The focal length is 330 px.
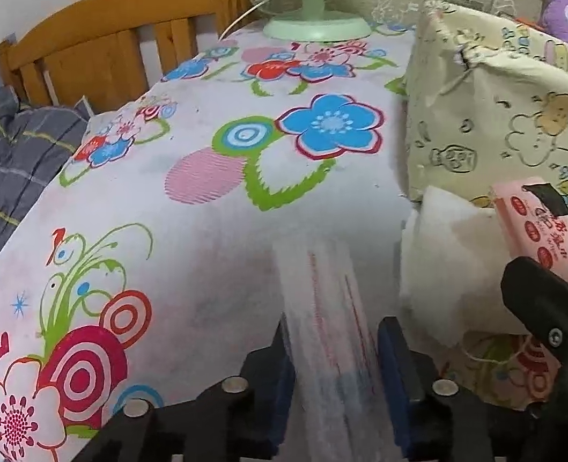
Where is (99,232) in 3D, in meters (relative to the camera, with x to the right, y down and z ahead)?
(-0.117, 0.000, 0.185)

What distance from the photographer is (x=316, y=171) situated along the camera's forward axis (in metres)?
0.206

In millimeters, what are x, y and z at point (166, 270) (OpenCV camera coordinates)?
(-61, 20, 163)

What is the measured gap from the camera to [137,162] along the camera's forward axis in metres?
0.231

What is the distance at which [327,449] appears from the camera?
8.3 cm

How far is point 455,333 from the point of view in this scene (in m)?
0.115

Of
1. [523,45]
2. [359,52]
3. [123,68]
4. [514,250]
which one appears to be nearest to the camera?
[514,250]

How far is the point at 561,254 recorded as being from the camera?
8.7 centimetres

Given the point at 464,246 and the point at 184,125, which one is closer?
the point at 464,246

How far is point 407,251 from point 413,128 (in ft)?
0.215

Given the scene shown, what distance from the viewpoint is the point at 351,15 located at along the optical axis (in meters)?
0.463

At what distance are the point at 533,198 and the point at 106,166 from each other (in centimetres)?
27.6

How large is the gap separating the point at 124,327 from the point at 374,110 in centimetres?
24.1

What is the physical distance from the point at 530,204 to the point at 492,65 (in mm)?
59

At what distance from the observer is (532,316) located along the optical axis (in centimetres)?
7.1

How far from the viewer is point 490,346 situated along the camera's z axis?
0.118m

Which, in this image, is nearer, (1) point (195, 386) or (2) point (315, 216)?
(1) point (195, 386)

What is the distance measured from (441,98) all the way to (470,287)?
0.272 feet

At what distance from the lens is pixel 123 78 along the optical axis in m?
0.700

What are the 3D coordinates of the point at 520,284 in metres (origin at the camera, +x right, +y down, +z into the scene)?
(0.073, 0.017, 0.083)

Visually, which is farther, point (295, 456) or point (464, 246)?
point (464, 246)

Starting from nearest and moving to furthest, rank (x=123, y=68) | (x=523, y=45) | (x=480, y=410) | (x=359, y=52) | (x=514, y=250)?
(x=480, y=410) → (x=514, y=250) → (x=523, y=45) → (x=359, y=52) → (x=123, y=68)

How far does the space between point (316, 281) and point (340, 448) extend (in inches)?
2.41
